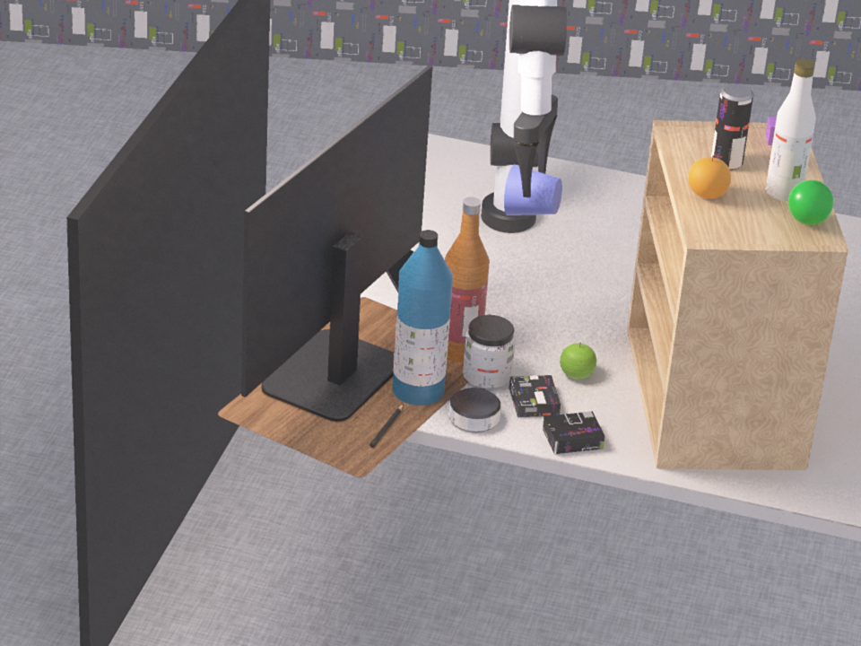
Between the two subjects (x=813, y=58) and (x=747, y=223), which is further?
(x=813, y=58)

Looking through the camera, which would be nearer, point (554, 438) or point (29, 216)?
point (554, 438)

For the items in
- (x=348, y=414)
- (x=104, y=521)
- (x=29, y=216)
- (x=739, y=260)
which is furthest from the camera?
(x=29, y=216)

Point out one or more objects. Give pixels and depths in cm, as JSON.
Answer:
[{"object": "bottle", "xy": [793, 135], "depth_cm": 378.2}]

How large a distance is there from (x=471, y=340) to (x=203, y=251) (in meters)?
0.79

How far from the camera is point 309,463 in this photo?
5086 mm

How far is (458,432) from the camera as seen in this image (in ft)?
13.14

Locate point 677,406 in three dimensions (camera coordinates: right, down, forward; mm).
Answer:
(396, 134, 3886)

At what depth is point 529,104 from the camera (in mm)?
3939

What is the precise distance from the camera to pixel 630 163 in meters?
6.18

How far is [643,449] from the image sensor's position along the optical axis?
3995mm

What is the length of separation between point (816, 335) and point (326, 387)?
32.51 inches

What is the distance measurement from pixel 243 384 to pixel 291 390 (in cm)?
24.3

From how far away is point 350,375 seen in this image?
409.8cm

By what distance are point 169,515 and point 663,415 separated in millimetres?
1292

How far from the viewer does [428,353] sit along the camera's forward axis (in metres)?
4.00

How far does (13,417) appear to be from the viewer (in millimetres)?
5156

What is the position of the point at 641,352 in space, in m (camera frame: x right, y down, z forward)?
(0.365, 0.050, 4.195)
